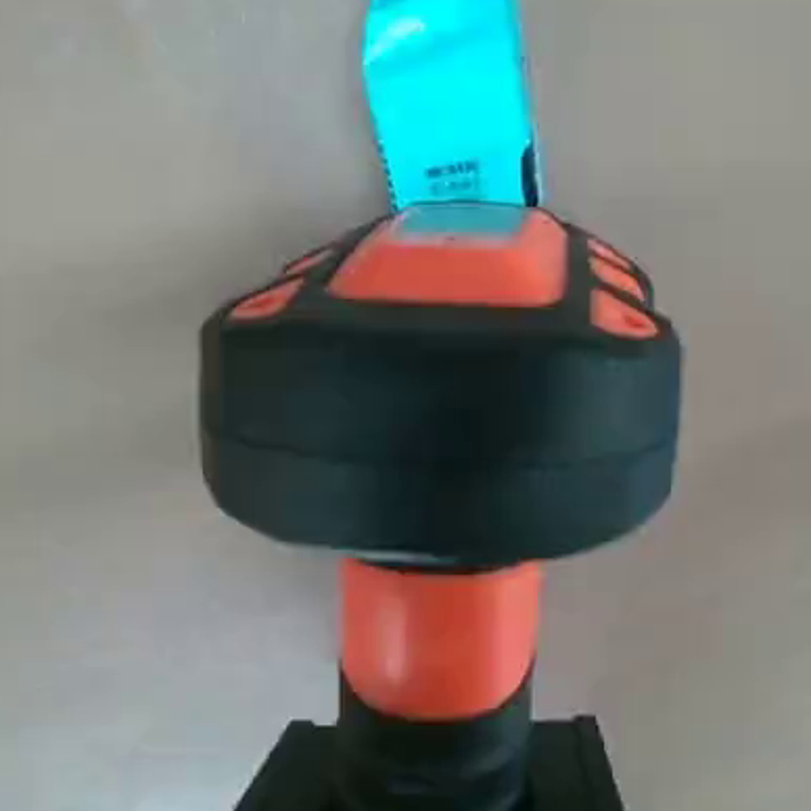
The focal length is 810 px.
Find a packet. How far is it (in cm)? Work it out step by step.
Pixel: (448, 97)
Edge pixels: (368, 107), (526, 88)
Apparent size = √((526 − 368)² + (107 − 88)²) = 159 px
Actual size ≈ 3.6 cm
Depth = focal length × actual size ÷ apparent size = 810 × 3.6 ÷ 159 = 18.3 cm
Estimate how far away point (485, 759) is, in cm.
10.7
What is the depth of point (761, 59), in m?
0.23
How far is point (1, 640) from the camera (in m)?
0.26
